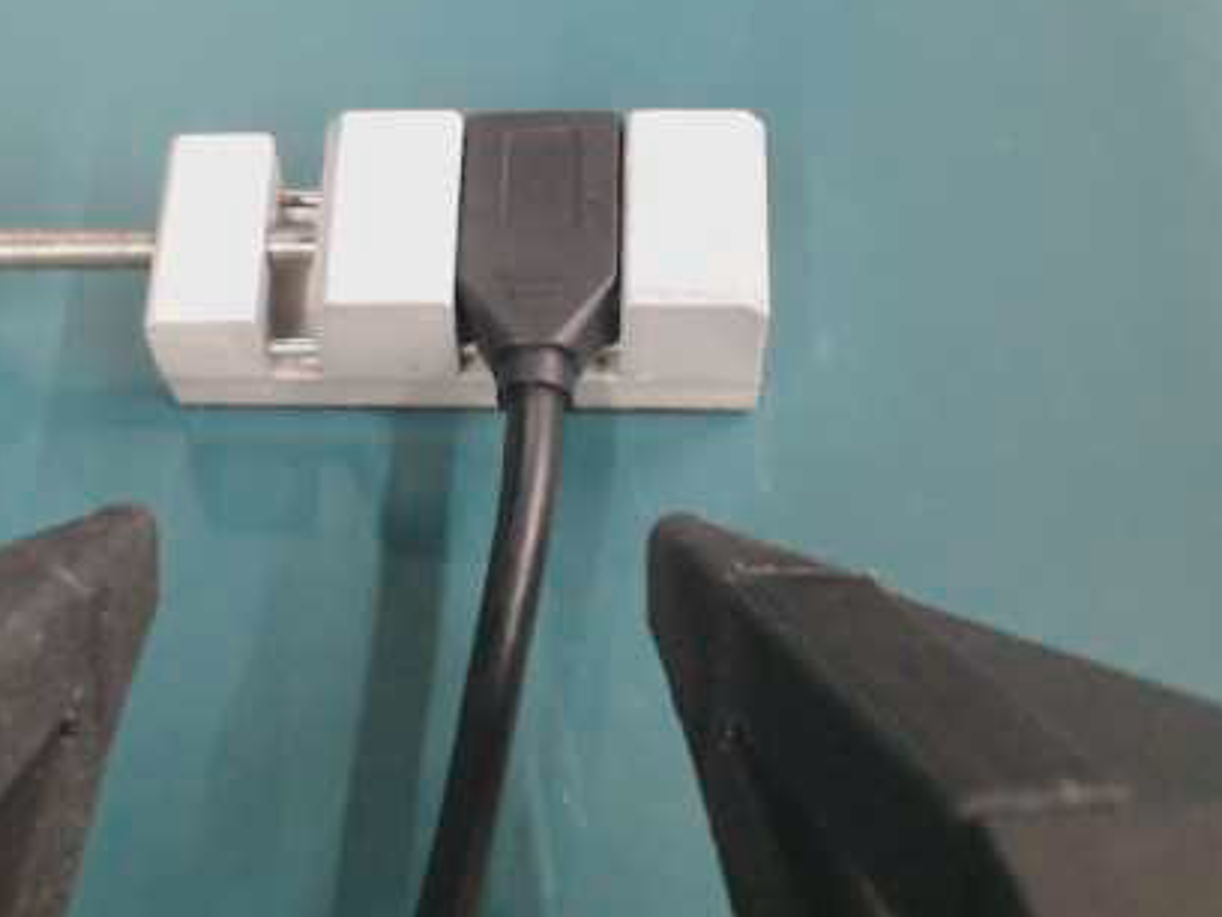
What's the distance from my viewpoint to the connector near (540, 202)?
19 centimeters
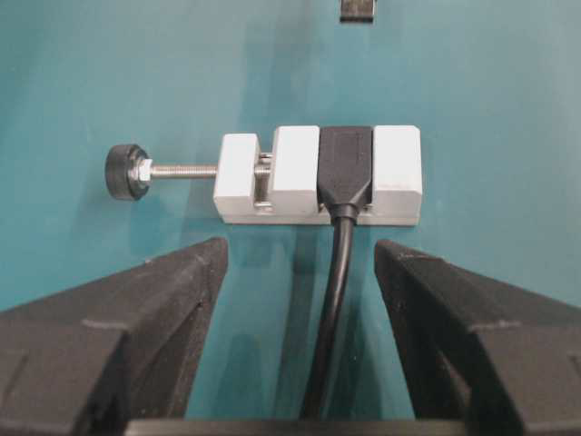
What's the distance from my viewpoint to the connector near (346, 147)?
17 centimeters
